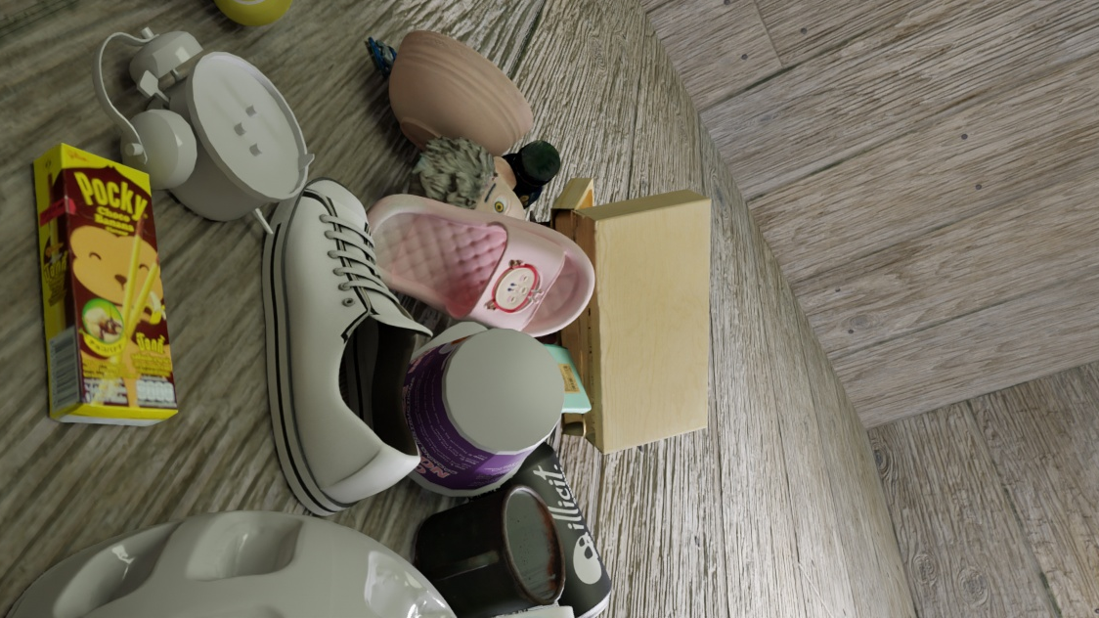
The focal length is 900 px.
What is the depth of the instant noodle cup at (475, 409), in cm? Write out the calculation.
Edge pixels: (468, 321), (468, 496)
Actual size across the line of sight: about 12.5 cm
Size in pixels = 496 - 321 = 175 px
Distance = focal length * actual size / size in pixels = 900 * 12.5 / 175 = 64.3 cm
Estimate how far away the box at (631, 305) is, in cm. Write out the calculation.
Edge pixels: (631, 199), (631, 448)
Actual size across the line of sight: about 25.4 cm
Size in pixels = 448 - 199 = 249 px
Distance = focal length * actual size / size in pixels = 900 * 25.4 / 249 = 91.8 cm
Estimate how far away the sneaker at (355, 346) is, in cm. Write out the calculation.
Edge pixels: (330, 178), (347, 508)
Actual size across the line of sight: about 22.6 cm
Size in pixels = sqrt((347 - 330)^2 + (508 - 178)^2) = 330 px
Distance = focal length * actual size / size in pixels = 900 * 22.6 / 330 = 61.6 cm
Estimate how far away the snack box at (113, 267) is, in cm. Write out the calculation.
Edge pixels: (93, 154), (115, 424)
Actual size across the line of sight: about 14.6 cm
Size in pixels = sqrt((115 - 93)^2 + (424 - 154)^2) = 271 px
Distance = focal length * actual size / size in pixels = 900 * 14.6 / 271 = 48.5 cm
